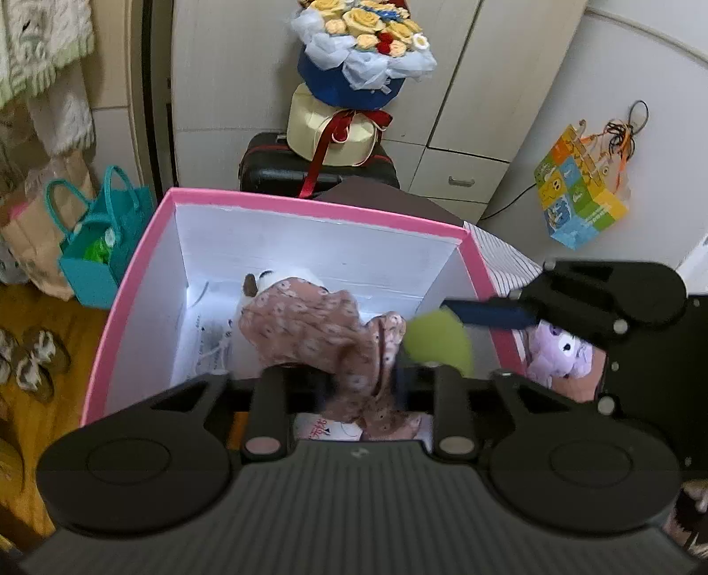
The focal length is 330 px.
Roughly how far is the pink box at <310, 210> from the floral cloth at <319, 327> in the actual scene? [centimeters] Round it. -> Roughly 10 centimeters in a straight line.
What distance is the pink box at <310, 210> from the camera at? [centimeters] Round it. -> 20 centimeters or so.
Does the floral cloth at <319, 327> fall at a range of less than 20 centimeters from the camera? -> yes
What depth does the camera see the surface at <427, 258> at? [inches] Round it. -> The depth is 9 inches.
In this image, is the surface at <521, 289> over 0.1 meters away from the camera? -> yes
